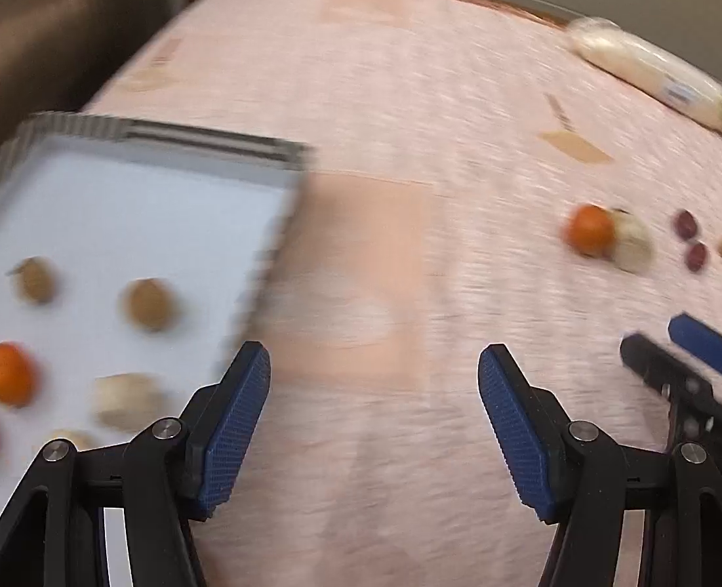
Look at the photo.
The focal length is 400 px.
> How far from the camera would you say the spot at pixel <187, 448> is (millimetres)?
roughly 74 millimetres
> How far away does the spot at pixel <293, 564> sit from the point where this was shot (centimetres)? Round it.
roughly 14 centimetres
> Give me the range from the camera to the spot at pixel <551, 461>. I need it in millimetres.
roughly 70 millimetres
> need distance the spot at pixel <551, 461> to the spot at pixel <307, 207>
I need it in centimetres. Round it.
roughly 19 centimetres
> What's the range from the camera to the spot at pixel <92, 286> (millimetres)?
roughly 187 millimetres
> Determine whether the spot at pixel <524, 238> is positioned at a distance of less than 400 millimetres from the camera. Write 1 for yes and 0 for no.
1
